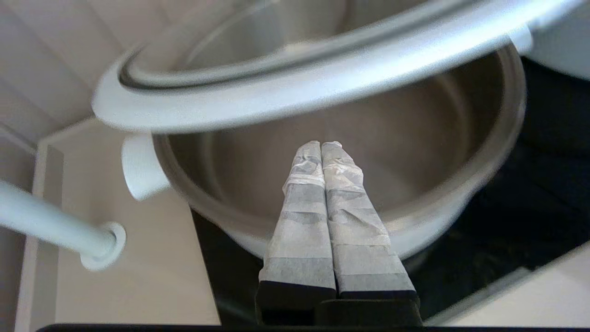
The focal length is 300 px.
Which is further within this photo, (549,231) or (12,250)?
(12,250)

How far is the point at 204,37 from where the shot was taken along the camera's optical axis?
34.7cm

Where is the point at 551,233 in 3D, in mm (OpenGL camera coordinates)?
(246, -60, -285)

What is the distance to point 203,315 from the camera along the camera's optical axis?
11.53 inches

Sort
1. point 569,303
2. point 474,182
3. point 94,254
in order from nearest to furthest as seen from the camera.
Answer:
point 474,182 → point 569,303 → point 94,254

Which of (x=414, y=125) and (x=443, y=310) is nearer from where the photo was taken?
(x=443, y=310)

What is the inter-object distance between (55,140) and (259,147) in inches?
12.40

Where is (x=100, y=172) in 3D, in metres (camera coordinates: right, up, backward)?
(-0.271, -0.003, -0.413)

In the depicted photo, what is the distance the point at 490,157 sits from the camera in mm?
193

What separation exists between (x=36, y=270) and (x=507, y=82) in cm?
49.0

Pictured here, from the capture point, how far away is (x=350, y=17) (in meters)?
0.391

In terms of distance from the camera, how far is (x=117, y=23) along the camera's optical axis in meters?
0.401

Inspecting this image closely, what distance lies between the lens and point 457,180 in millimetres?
190

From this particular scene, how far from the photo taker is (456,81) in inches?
12.12

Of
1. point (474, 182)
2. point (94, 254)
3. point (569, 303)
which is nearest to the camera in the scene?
point (474, 182)

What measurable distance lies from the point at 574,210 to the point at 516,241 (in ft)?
0.233

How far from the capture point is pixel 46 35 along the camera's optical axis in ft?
1.242

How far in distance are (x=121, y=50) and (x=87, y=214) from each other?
233 millimetres

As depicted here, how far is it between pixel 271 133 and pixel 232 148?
2.17 inches

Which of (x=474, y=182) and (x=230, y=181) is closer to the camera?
(x=474, y=182)

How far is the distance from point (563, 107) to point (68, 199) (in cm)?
63.7

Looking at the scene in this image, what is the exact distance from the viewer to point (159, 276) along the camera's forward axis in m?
0.320

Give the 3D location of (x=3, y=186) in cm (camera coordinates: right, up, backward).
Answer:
(-24.1, -1.4, -24.6)
